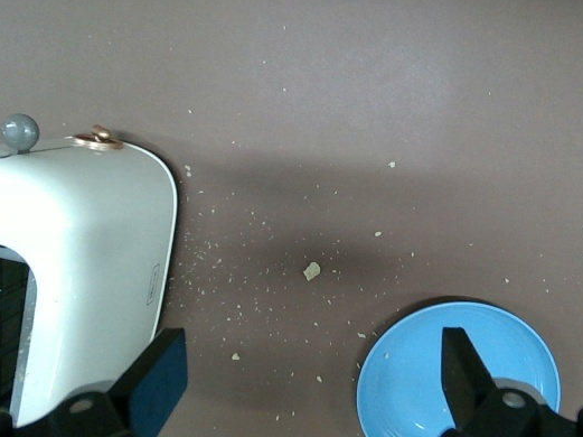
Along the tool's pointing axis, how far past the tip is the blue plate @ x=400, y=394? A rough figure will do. About 26 centimetres
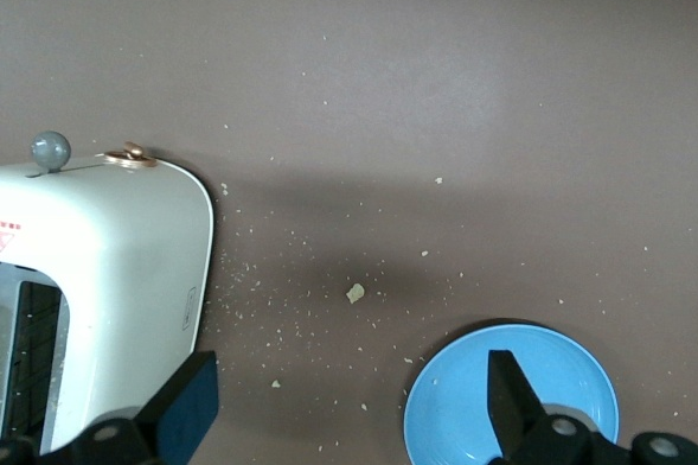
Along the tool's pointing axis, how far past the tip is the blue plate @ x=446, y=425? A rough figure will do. About 26 centimetres
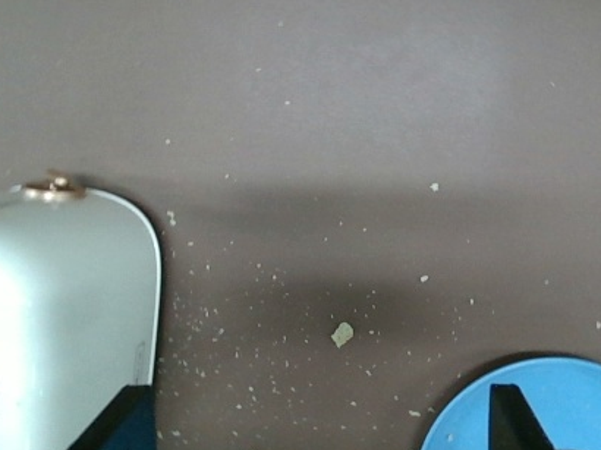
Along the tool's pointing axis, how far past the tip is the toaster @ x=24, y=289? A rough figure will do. About 11 centimetres
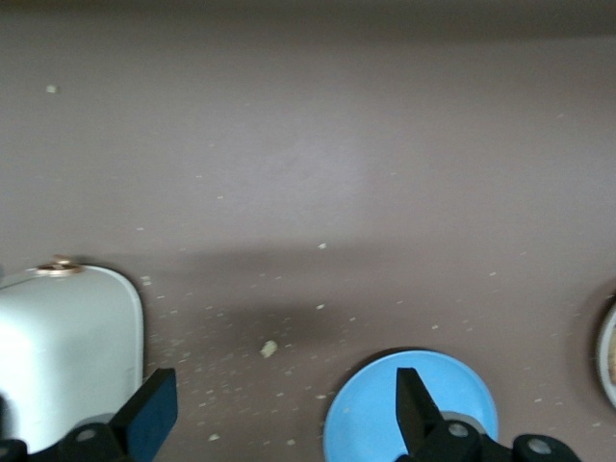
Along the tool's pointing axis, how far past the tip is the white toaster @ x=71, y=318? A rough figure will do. About 12 centimetres
